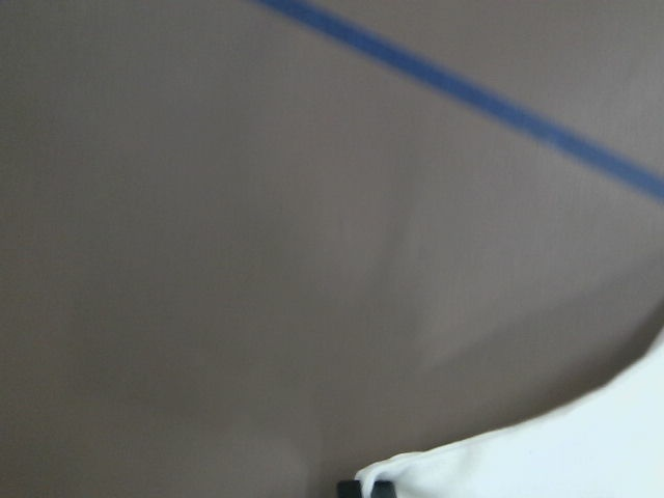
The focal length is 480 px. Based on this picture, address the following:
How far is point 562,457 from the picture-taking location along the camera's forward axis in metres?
0.180

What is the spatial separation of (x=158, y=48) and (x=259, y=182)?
72 mm

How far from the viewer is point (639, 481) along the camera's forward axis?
17.7 cm

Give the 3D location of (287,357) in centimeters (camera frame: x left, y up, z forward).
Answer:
(1.7, -4.0, 18.4)

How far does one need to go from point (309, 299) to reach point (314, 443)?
0.054 meters

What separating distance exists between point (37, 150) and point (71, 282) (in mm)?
55

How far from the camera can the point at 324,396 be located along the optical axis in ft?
0.600

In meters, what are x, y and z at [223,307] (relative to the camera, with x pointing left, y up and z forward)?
(0.042, -0.021, 0.186)

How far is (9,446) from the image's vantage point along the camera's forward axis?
0.173 metres

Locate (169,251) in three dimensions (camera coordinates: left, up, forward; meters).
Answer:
(0.063, 0.000, 0.188)

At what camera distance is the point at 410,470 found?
0.179m

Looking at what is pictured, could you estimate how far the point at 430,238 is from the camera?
0.195m

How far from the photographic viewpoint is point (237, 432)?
0.586 ft

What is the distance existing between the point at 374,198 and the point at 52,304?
0.427ft

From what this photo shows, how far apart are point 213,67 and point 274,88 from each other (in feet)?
0.088

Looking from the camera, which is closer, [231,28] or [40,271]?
[40,271]

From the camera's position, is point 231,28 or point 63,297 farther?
point 231,28

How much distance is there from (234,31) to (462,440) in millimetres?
189

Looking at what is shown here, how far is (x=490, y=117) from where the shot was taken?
8.04 inches

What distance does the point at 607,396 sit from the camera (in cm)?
18.8
